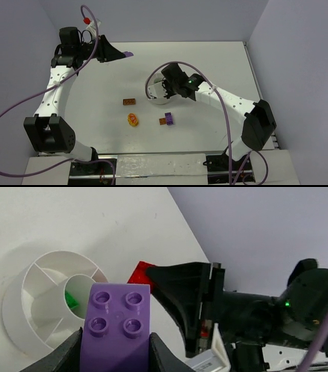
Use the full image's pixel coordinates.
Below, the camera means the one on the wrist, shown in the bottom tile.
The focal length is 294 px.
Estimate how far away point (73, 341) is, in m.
0.13
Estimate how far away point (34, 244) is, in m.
0.49
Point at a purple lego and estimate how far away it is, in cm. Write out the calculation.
Location: (115, 337)
Opposite edges: (81, 337), (148, 339)
Apparent size = √((148 − 81)² + (339 − 337)²) = 67 px
Physical size ≈ 3.1 cm
Distance from the camera = focal length × physical size ÷ apparent size = 294 × 3.1 ÷ 67 = 13.6 cm
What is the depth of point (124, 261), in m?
0.62
